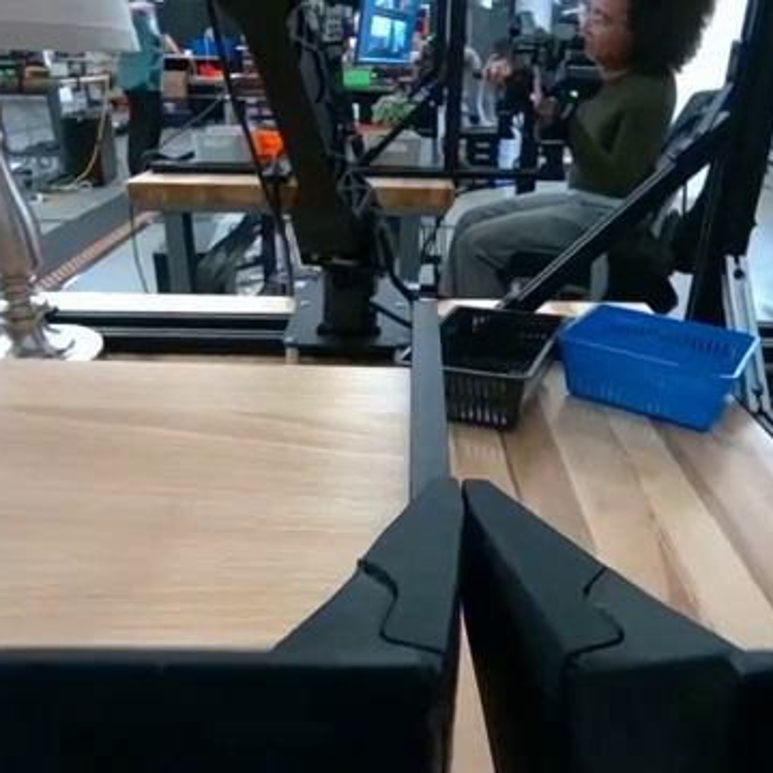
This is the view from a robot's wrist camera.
Find the distance between the black basket seen at (497, 342) and the camera. Report lengths in cm. Approximately 69.9 centimetres
